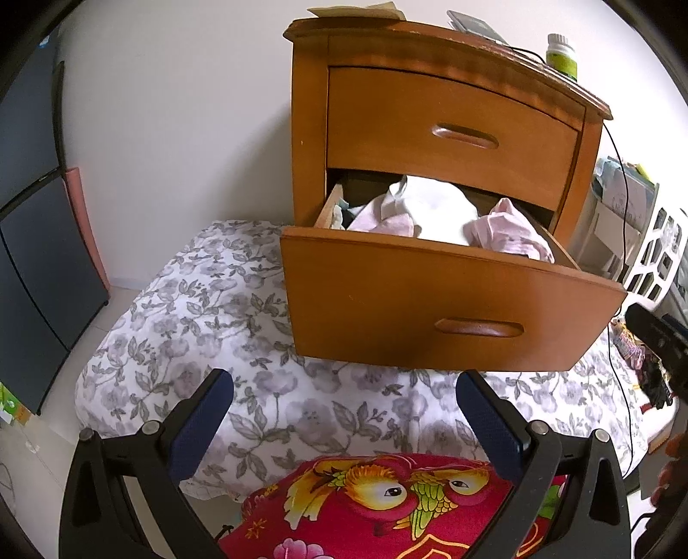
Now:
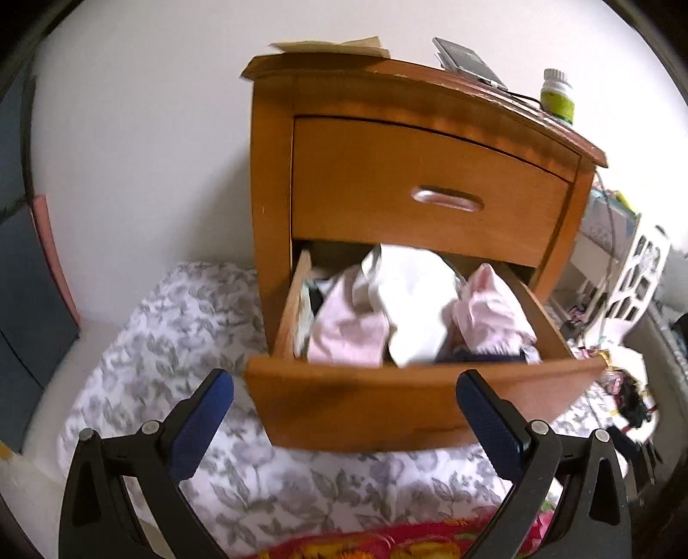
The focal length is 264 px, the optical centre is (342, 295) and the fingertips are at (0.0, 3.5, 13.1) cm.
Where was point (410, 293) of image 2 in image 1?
[433, 208]
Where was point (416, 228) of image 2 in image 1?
[438, 162]
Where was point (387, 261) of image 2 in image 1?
[412, 184]
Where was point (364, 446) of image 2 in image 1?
[390, 351]
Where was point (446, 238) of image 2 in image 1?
[465, 173]
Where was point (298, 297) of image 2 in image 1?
[331, 211]
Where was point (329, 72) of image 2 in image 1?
[357, 31]
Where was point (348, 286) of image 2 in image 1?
[376, 206]
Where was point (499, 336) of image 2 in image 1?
[517, 246]
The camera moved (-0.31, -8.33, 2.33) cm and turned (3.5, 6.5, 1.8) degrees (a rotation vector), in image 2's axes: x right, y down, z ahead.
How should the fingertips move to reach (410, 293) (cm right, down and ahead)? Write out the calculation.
In image 1: (433, 208)
Lens distortion: too large to triangulate
Estimated depth ≈ 27.5 cm
Right of the camera = (x - centre x) * depth / focal length = (410 - 342) * 27.5 / 264 = 7.1 cm
Down from the camera = (y - centre y) * depth / focal length = (293 - 295) * 27.5 / 264 = -0.2 cm
From the fingertips = (right, down, depth) - fingertips = (7.1, -0.2, 27.5) - (0.0, 3.5, 13.1) = (7.1, -3.7, 14.4) cm
Is that point where the fingertips would close? no
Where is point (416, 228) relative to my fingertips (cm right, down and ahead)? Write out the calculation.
In image 1: (438, 162)
Lens distortion: too large to triangulate
Estimated depth ≈ 31.0 cm
Right of the camera ≈ 9.1 cm
Down from the camera ≈ -8.3 cm
From the fingertips = (right, down, depth) - fingertips = (9.1, -8.3, 31.0) - (0.0, 3.5, 13.1) = (9.1, -11.8, 17.9) cm
Is that point where the fingertips would close? no
